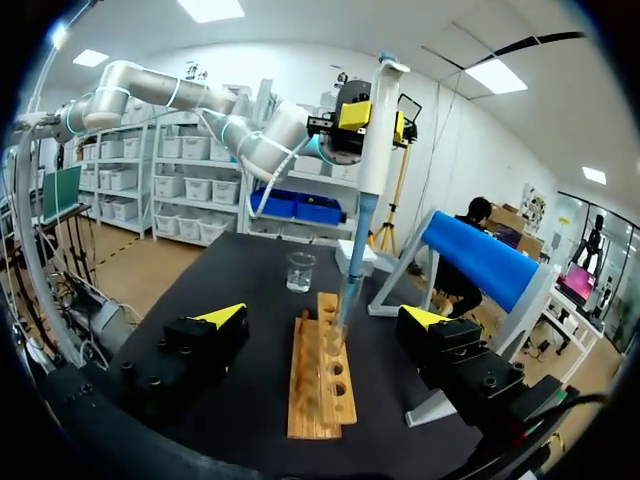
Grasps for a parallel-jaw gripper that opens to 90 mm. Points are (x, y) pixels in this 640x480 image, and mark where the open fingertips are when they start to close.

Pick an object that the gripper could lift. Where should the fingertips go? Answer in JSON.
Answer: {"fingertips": [[282, 266], [317, 272]]}

